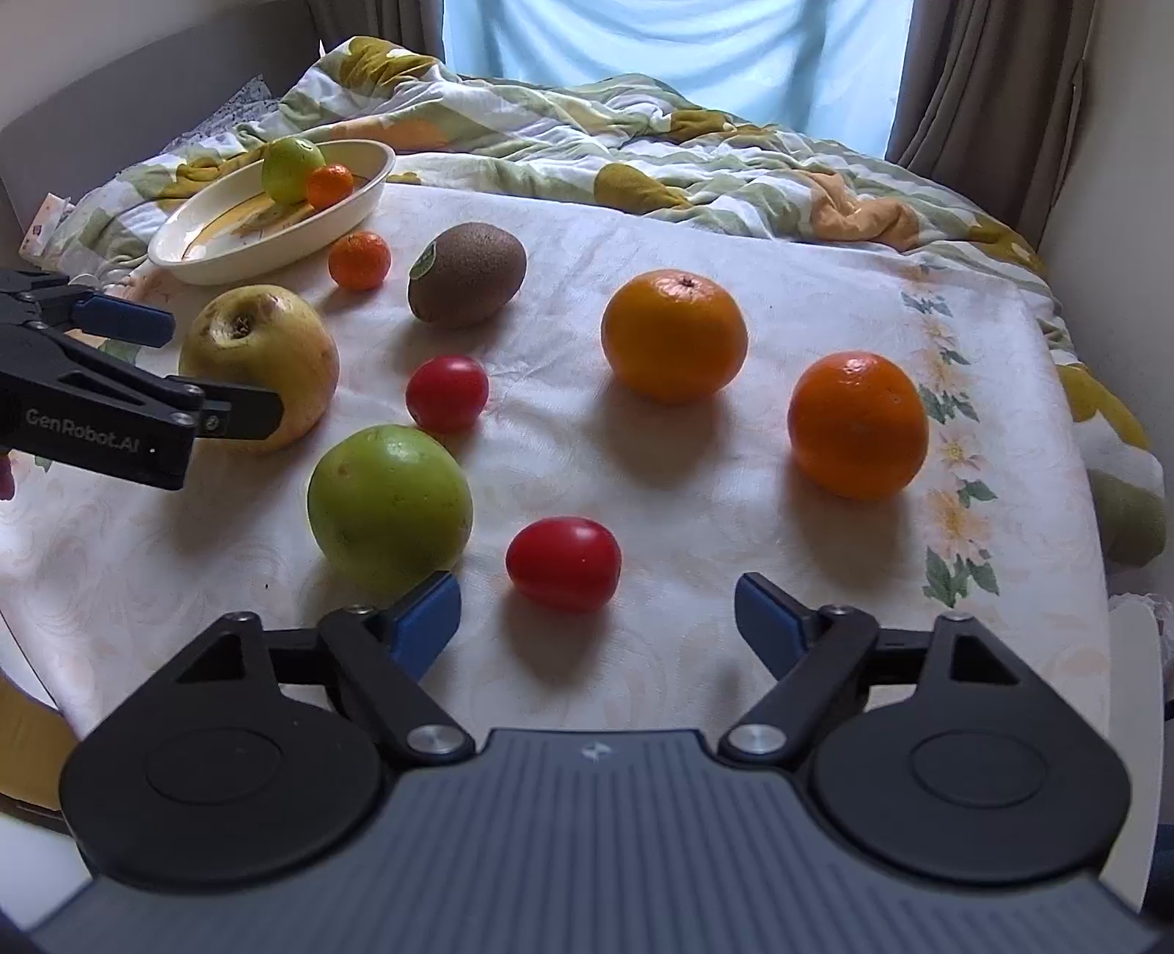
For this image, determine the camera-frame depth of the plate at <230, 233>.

32.5 centimetres

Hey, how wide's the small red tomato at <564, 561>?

3.3 centimetres

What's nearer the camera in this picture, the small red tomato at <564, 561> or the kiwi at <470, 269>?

The small red tomato

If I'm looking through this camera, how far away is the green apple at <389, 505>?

14.1 centimetres

